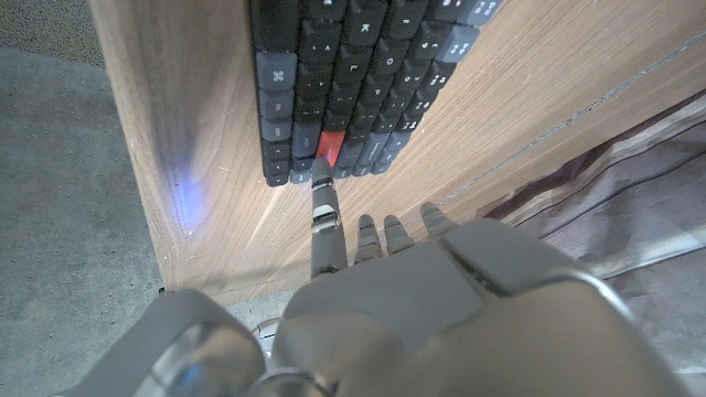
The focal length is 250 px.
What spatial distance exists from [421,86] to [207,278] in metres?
0.494

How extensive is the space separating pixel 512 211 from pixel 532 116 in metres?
0.401

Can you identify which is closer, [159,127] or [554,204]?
[159,127]

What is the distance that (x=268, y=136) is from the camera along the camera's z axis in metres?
0.150

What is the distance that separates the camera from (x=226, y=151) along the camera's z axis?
0.182 meters

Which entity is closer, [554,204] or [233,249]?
[233,249]

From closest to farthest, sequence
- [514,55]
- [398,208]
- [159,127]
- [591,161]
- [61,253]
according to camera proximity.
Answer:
[159,127], [514,55], [398,208], [591,161], [61,253]

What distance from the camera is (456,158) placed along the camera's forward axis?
0.324m

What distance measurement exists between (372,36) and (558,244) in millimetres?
642

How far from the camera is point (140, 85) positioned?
121mm

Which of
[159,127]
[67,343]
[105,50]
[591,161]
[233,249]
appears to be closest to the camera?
[105,50]

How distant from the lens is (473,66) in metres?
0.180

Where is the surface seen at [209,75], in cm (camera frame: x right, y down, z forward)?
(-7.1, -6.1, 12.7)

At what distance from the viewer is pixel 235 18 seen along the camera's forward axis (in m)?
0.108

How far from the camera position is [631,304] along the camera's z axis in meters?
0.444

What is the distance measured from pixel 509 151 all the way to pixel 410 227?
1.026 ft

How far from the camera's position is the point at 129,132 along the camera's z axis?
142mm

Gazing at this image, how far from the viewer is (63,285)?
720 mm

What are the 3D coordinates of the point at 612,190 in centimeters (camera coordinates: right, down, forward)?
(51.6, -2.5, 48.1)

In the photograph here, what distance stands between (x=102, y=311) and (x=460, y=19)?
1067 mm

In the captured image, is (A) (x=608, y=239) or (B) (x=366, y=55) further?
(A) (x=608, y=239)

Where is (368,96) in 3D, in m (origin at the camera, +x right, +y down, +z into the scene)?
(0.012, -0.057, 0.142)

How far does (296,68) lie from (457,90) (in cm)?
14.3
